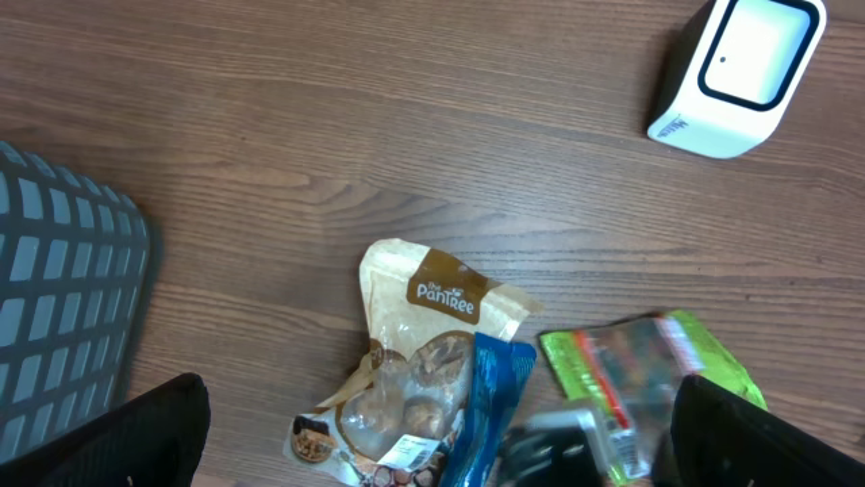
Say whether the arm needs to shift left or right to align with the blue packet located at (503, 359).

right

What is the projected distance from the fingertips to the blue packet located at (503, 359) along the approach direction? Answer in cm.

22.6

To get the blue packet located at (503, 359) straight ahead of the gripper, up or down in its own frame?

down

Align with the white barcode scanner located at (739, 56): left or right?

right

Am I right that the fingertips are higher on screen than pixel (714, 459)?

yes

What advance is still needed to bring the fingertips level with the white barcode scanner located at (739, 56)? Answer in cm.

31.6

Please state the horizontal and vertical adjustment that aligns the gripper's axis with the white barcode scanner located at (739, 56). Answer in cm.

right 24.9 / up 5.5

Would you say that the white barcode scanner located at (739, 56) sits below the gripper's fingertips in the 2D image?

no

